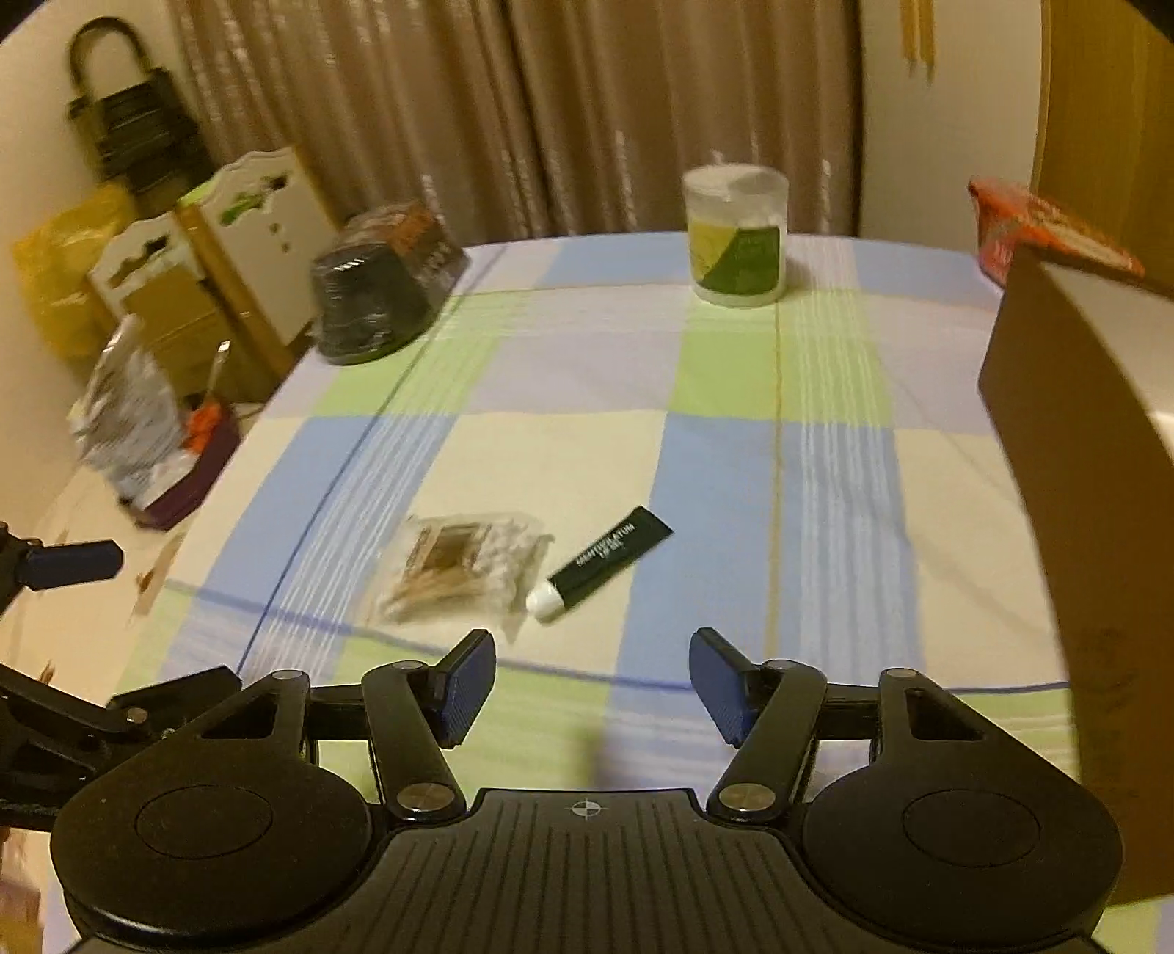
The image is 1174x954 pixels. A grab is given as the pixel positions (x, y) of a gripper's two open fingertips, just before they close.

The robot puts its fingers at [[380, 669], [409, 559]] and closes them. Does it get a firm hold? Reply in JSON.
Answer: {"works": false, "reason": "finger_hits_object"}

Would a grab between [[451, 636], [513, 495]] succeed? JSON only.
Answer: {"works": true}

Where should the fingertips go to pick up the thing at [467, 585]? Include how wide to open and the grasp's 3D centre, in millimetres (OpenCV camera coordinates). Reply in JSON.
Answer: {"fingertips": [[442, 630], [471, 506]], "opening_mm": 79, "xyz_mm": [-68, 29, 285]}

